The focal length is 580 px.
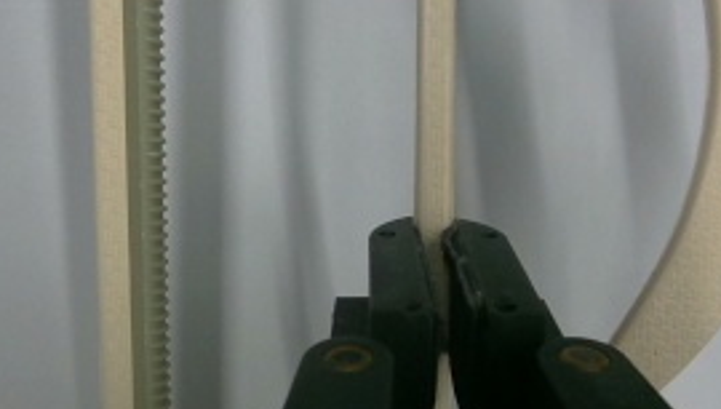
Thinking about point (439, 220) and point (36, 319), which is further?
point (36, 319)

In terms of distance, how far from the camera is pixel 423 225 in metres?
0.092

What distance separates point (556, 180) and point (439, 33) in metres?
0.075

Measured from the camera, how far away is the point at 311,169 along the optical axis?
13.9 centimetres

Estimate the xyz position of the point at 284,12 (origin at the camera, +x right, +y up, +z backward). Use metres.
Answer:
(-0.018, 0.045, -0.140)

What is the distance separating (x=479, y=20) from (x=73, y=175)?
10.4cm

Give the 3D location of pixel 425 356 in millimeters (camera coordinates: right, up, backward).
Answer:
(8, -19, -73)

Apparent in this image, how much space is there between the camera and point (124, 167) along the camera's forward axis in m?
0.095

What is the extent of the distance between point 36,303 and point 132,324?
0.046 metres

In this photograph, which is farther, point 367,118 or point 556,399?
point 367,118

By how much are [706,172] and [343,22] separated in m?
0.089

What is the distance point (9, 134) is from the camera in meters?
0.129

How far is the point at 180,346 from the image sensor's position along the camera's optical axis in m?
0.133

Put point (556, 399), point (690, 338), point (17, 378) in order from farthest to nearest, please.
1. point (17, 378)
2. point (690, 338)
3. point (556, 399)

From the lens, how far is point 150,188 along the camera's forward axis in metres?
0.099

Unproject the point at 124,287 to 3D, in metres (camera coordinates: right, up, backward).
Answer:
(-0.039, -0.014, -0.096)

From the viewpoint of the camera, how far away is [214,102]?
13.6 centimetres

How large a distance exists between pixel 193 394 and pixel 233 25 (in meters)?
0.086

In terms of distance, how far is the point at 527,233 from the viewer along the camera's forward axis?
0.484ft

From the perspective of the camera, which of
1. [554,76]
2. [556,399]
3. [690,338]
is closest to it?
[556,399]

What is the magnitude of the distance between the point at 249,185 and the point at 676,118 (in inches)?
4.57

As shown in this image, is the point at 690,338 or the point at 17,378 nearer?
the point at 690,338

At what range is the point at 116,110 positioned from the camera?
0.309 feet
